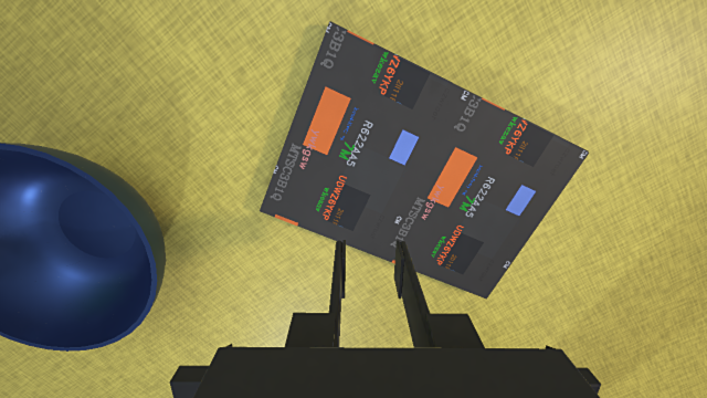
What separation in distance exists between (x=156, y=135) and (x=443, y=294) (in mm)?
232

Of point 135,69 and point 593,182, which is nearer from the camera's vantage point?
point 135,69

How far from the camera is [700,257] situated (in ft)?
0.78

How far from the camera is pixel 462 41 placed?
7.22 inches

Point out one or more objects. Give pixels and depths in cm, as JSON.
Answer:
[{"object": "bowl", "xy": [73, 251], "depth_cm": 22.0}, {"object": "book", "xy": [414, 166], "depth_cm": 19.6}]

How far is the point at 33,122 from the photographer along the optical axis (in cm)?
19.4

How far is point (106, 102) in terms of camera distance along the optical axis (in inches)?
7.52

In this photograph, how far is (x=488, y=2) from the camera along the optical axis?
17.7cm

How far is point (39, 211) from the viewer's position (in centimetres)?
20.8

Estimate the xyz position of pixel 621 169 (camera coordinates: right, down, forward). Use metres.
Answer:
(0.182, -0.020, 0.212)

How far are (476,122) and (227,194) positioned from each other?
168mm

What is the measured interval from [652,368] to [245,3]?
426 mm

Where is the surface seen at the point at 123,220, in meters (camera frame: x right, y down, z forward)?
(-0.158, 0.015, 0.213)

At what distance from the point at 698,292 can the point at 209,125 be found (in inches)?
15.28

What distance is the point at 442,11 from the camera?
178 mm

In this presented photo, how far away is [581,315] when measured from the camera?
0.832 feet

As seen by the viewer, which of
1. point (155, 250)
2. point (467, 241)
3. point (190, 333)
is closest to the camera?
point (155, 250)

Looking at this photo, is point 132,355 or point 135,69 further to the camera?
point 132,355
